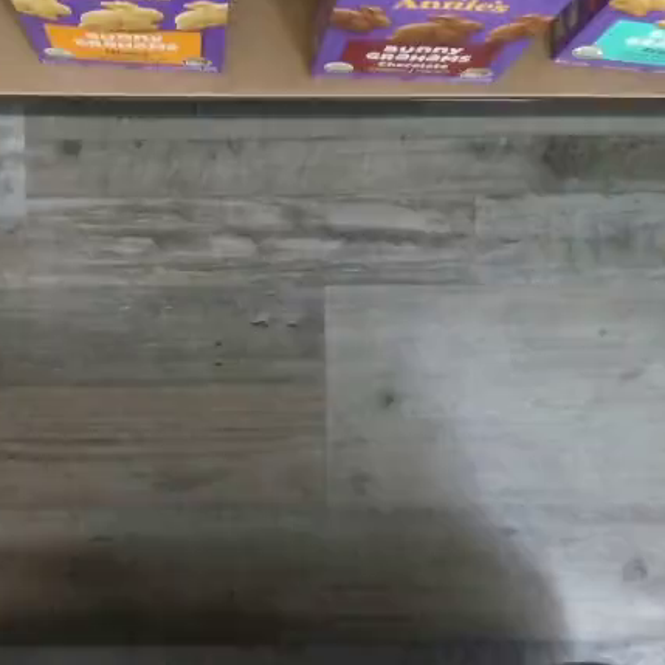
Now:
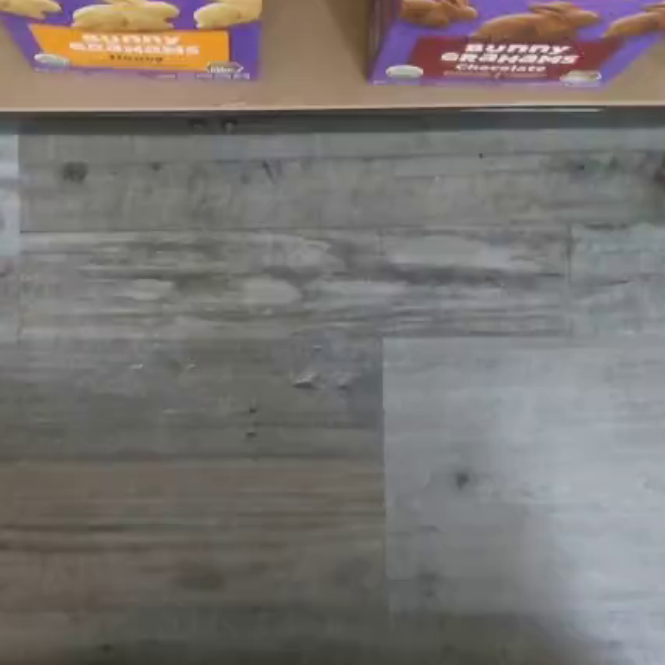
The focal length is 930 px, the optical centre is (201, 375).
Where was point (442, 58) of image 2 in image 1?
[367, 56]
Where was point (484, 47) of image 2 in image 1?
[398, 48]
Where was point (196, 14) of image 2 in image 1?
[176, 19]
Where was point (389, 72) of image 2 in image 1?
[327, 67]
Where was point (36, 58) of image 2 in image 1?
[45, 51]
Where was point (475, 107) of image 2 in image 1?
[395, 97]
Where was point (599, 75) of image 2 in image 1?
[490, 72]
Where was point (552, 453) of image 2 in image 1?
[459, 378]
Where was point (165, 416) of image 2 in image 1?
[146, 349]
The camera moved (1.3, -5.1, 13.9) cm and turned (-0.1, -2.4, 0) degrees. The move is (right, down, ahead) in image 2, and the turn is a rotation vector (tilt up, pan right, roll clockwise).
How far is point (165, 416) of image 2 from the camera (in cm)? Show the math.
Match in image 1: (146, 349)
Lens distortion: small
Without the rotation = (146, 349) rotated by (0.1, 2.4, 0) degrees = (185, 347)
Parallax in y = 347 - 416 = -69 px
Pixels from centre = 347 - 375 = -28 px
Depth = (focal length * move down - pixels from centre * move ahead) / parallax = (930 * (-5.1) - (-28) * 13.9) / (-69) = (-4743 - (-389.2)) / (-69) = -4353.8 / (-69) = 63.1 cm
